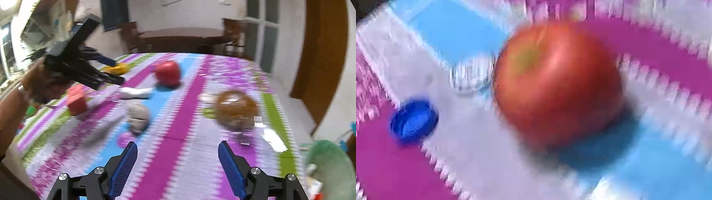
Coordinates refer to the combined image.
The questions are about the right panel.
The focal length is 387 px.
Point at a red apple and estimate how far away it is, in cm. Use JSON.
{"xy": [560, 82], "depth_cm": 20.4}
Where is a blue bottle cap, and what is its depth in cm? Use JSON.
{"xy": [413, 121], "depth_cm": 28.8}
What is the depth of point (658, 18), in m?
0.302
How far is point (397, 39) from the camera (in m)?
0.387
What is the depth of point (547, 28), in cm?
21.3
